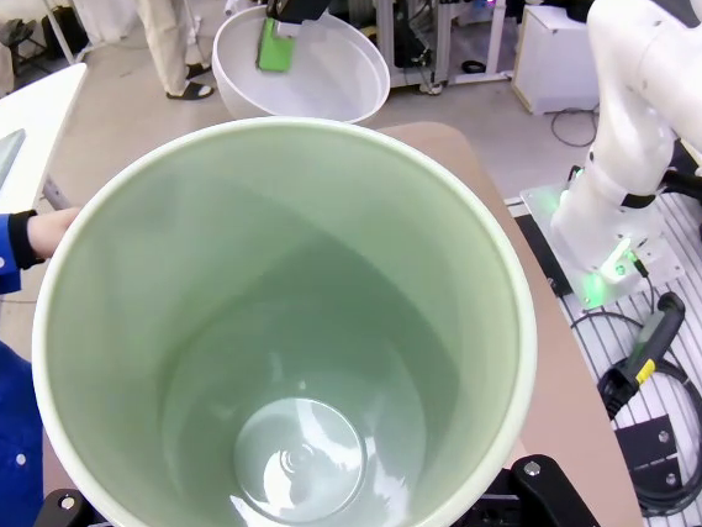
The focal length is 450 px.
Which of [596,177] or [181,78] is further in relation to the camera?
[181,78]

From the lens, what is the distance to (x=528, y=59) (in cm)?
184.7

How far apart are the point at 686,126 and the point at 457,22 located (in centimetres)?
253.8

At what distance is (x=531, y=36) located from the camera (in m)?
1.76

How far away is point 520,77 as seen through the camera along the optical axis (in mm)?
1979

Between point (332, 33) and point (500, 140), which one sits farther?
point (500, 140)

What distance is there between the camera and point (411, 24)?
208.2cm

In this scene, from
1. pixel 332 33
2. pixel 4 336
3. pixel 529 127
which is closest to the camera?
pixel 332 33

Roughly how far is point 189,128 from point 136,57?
104.5 cm

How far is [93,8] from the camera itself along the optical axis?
2.42 meters

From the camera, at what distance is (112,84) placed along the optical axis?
92.40 inches

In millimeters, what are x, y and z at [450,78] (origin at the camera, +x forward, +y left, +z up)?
(2115, -514, 939)

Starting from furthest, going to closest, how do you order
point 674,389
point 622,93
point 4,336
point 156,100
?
1. point 156,100
2. point 4,336
3. point 674,389
4. point 622,93

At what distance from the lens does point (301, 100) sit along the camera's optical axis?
301 millimetres

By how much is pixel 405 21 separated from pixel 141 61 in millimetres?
1687

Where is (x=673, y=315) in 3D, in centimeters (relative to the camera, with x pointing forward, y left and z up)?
(53.6, -47.3, -7.5)

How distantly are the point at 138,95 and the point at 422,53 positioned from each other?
1.57 m

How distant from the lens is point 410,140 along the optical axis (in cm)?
61.2

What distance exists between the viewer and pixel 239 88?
282 mm

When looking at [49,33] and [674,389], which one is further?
[49,33]

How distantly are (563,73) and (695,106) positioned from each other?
1.77m

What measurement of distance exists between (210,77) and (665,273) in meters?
2.34

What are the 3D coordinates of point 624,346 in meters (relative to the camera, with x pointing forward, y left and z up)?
(0.574, -0.408, -0.122)
